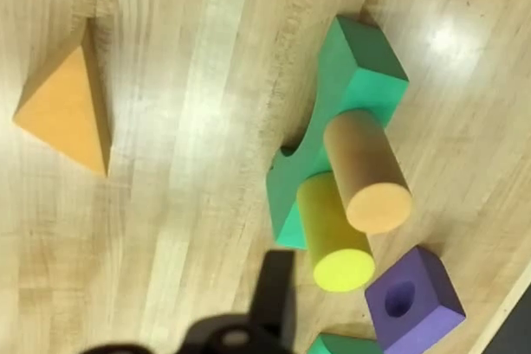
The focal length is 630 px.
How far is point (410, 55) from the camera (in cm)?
47.3
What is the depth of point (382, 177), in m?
0.346
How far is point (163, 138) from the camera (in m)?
0.474
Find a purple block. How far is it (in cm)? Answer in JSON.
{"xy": [426, 307], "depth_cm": 55.9}
